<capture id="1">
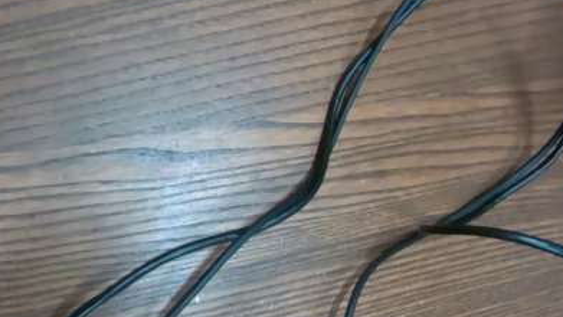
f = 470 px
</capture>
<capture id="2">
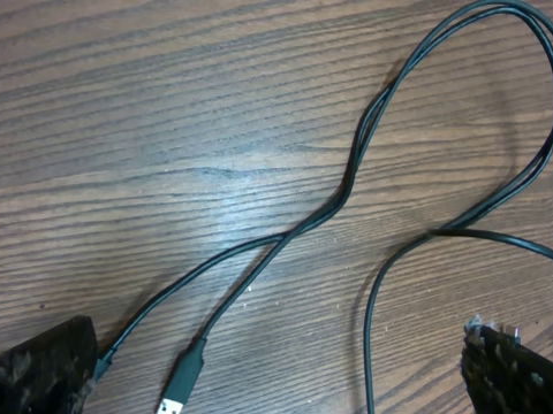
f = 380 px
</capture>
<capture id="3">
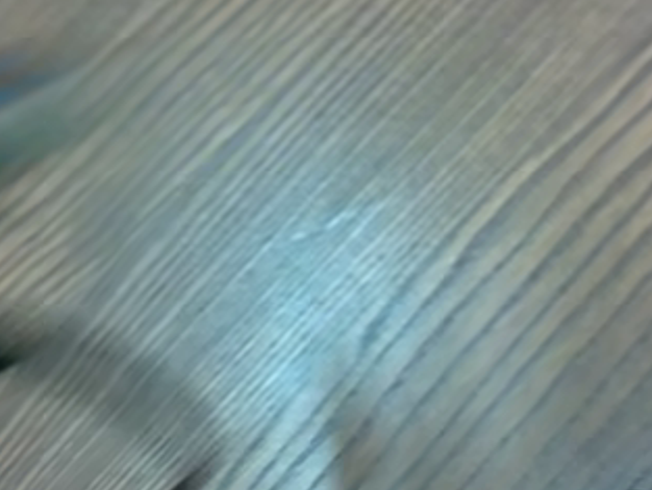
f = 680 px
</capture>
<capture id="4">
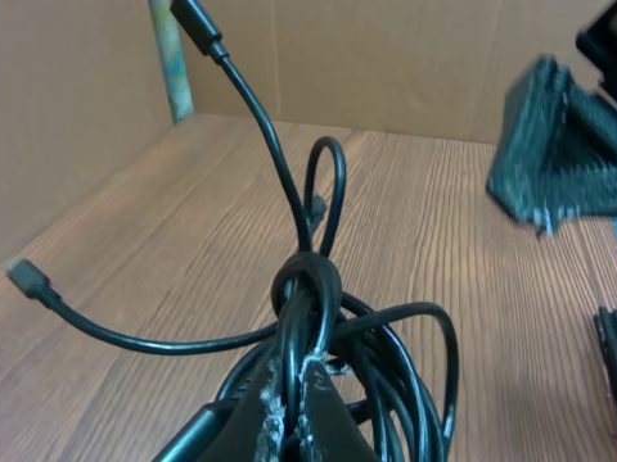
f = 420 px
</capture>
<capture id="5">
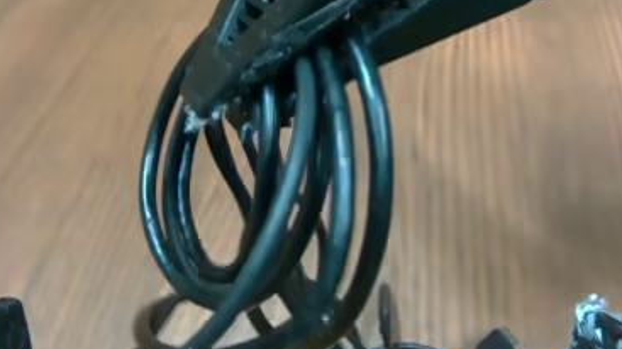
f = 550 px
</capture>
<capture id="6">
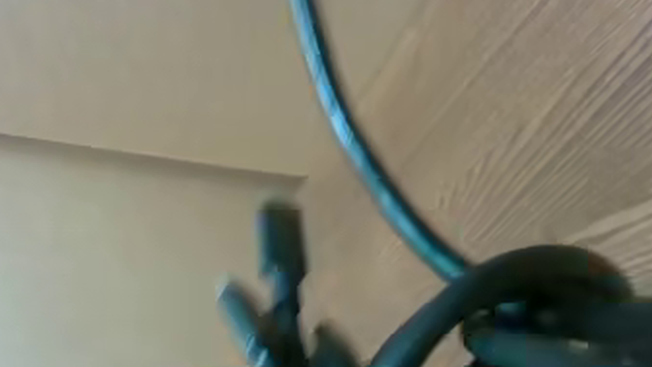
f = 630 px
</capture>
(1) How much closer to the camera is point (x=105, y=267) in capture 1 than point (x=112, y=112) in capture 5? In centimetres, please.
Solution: 32.4 cm
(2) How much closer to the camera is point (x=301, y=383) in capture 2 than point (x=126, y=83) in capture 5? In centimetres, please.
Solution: 32.4 cm
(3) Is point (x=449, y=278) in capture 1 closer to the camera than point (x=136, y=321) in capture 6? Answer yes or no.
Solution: Yes
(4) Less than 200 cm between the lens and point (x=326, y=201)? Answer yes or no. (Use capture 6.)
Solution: Yes
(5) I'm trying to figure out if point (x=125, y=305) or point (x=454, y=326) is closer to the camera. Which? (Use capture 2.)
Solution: Point (x=125, y=305)
